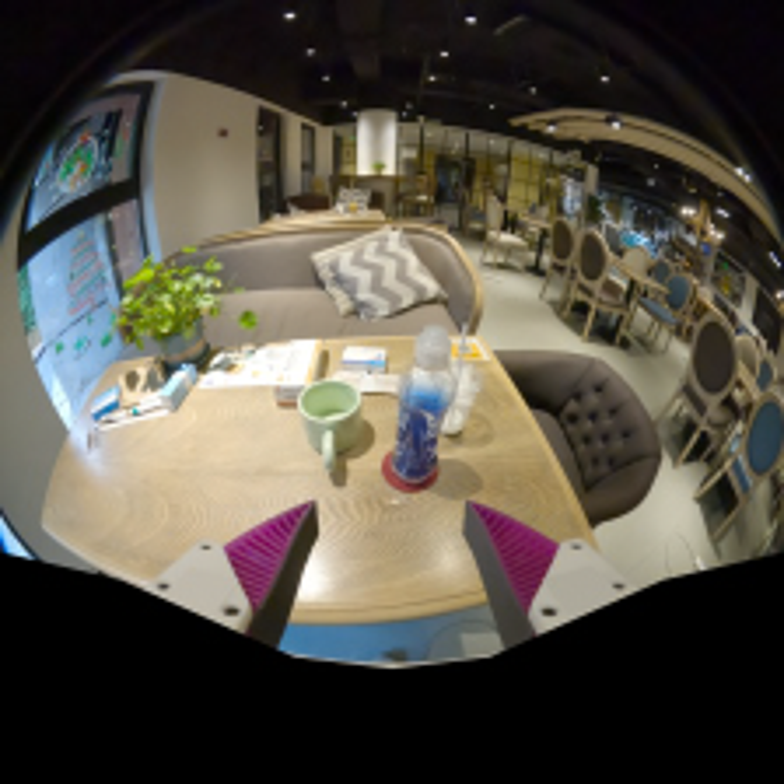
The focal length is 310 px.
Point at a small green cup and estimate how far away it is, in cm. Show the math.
Position in the image: (341, 404)
Edge pixels: (306, 432), (360, 416)
Span in pixels = √((360 - 306)² + (432 - 416)²) = 56 px
Actual span ≈ 8.8 cm
Distance = focal length × actual span / span in pixels = 310 × 8.8 / 56 = 48.7 cm
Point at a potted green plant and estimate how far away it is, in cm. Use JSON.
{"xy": [166, 302], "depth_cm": 50.9}
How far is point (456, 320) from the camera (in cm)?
132.6
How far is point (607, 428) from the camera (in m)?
0.736
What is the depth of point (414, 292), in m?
1.335
